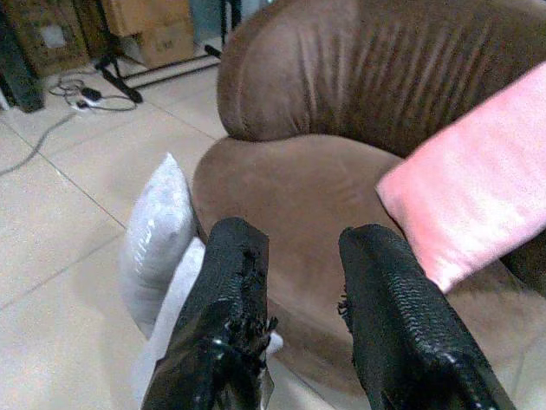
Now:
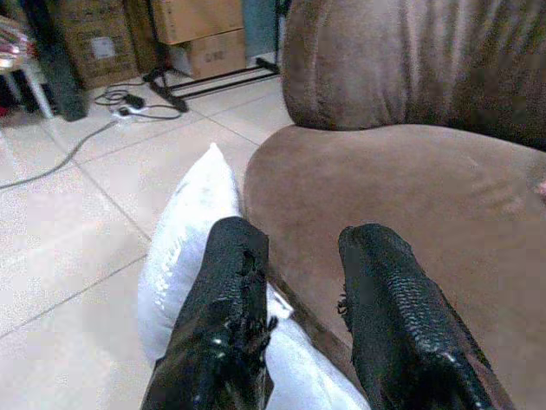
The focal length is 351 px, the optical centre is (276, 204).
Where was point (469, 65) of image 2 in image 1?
[349, 96]
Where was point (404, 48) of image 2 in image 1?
[304, 85]
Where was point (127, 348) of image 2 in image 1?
[111, 305]
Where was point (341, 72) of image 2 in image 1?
[259, 103]
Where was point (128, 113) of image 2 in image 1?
[86, 105]
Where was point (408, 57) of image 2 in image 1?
[308, 90]
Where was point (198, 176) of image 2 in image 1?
[159, 181]
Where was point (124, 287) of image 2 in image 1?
[102, 261]
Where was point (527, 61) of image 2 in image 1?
[383, 97]
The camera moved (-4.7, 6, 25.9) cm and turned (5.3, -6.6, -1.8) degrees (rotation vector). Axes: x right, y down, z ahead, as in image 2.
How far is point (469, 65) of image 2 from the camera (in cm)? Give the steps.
Same point in image 1: (349, 96)
Lens distortion: small
Corrected for the turn = (349, 96) rotated by (-5.3, 6.6, 1.8) degrees = (393, 131)
Shift in x = 393 - 469 = -76 px
Pixels from centre = 393 - 276 = 117 px
Depth = (focal length * move right - pixels from centre * move ahead) / shift = (351 * (-4.7) - 117 * 25.9) / (-76) = (-1649.7 - 3030.3) / (-76) = -4680 / (-76) = 61.6 cm
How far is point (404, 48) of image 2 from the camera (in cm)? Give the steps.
Same point in image 1: (304, 85)
Lens distortion: small
Corrected for the turn = (304, 85) rotated by (-5.3, 6.6, 1.8) degrees = (347, 120)
Shift in y = 120 - 48 = 72 px
Pixels from centre = 120 - 204 = -84 px
Depth = (focal length * move down - pixels from centre * move ahead) / shift = (351 * 6 - (-84) * 25.9) / 72 = (2106 - (-2175.6)) / 72 = 4281.6 / 72 = 59.5 cm
